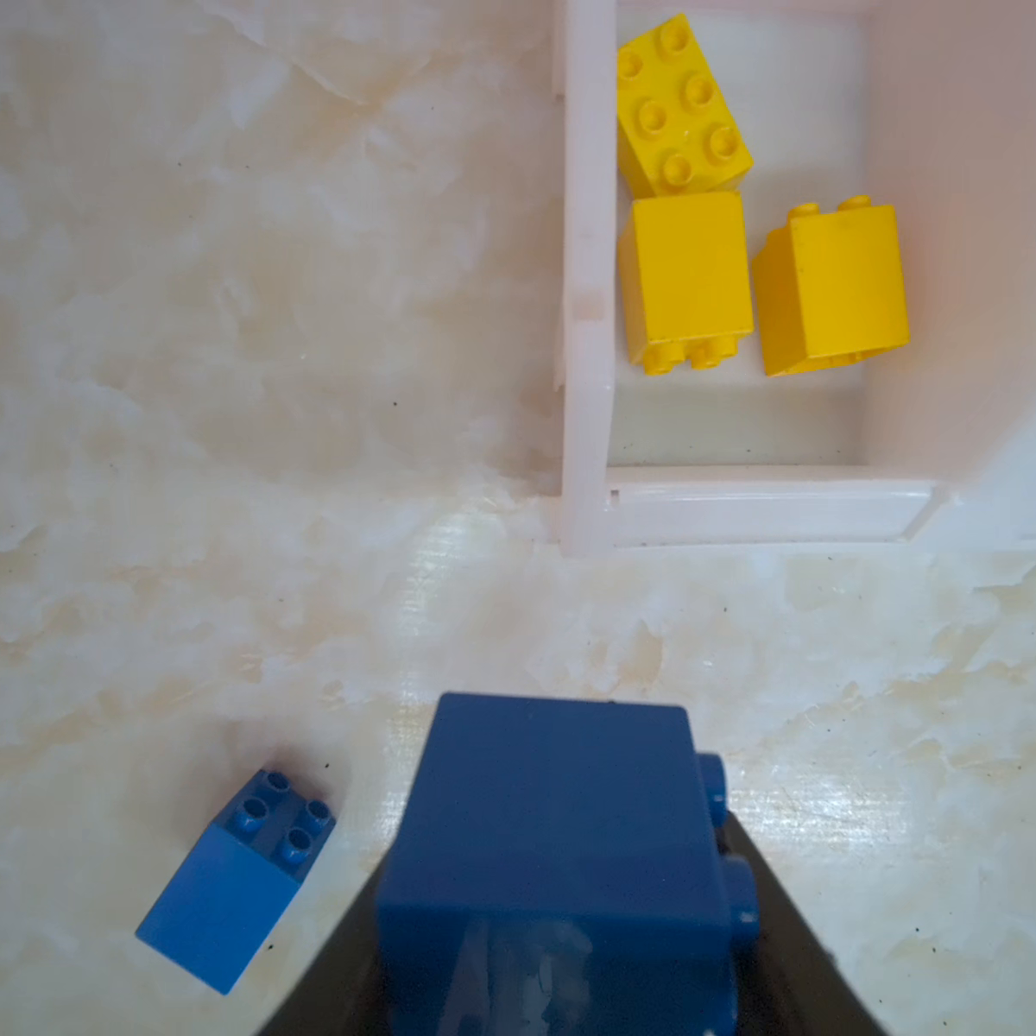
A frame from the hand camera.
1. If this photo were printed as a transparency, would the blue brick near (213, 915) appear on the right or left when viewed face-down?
Right
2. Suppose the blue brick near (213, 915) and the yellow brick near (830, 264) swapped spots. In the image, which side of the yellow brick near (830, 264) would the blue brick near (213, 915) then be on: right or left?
Right
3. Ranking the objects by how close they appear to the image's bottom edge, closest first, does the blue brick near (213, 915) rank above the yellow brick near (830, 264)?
Yes
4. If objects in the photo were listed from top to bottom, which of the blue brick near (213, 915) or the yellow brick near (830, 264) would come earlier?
The yellow brick
